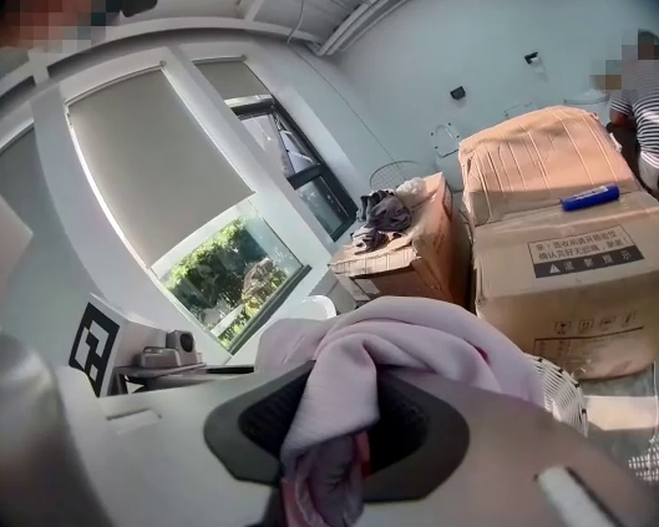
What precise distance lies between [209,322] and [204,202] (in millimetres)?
719

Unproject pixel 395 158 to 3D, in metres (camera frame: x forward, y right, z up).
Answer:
(2.238, 0.855, 1.395)

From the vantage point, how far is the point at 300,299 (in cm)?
111.8

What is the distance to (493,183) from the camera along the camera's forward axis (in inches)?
17.92

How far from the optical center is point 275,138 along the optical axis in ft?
5.39

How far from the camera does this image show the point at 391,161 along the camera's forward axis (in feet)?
7.06

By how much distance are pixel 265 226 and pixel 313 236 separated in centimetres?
44.0

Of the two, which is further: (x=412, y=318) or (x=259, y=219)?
(x=259, y=219)

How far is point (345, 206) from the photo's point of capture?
6.250ft

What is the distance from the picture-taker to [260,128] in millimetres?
1544

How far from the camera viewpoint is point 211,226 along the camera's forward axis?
1.17 metres

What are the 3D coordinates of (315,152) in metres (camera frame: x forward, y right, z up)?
(1.694, -0.142, 1.076)

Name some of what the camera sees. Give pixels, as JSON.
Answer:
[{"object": "cardboard box", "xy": [568, 298]}]

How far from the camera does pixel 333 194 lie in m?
1.88

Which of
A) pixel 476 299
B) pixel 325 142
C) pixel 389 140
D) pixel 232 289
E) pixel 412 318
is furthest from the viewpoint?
pixel 389 140

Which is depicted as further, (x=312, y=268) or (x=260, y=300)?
(x=312, y=268)

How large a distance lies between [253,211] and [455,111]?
2690 mm

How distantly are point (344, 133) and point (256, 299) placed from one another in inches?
66.24
